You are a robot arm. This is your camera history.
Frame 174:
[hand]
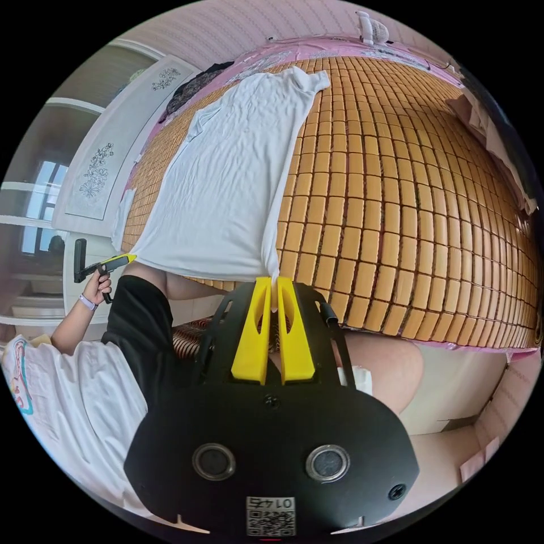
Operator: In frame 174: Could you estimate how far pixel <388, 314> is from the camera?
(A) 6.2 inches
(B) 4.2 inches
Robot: A
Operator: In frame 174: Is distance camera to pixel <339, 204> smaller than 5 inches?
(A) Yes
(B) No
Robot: B
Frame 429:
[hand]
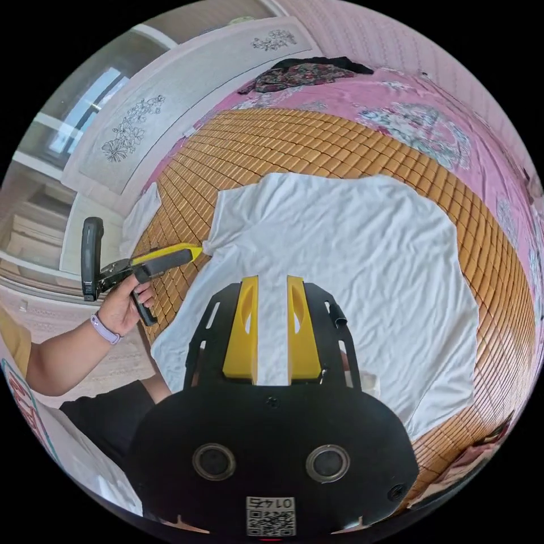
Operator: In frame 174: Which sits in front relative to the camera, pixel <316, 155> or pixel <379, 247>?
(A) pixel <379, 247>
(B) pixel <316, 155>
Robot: A
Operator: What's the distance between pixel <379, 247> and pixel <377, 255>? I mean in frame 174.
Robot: 0.4 inches.
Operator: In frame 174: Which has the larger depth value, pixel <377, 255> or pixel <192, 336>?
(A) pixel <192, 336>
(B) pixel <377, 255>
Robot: A
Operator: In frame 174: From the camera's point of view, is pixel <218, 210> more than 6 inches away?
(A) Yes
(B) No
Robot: A
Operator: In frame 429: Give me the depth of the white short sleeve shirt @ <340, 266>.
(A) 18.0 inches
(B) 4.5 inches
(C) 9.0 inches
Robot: C
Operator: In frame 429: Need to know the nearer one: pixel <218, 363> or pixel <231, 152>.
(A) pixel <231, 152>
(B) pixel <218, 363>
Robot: B
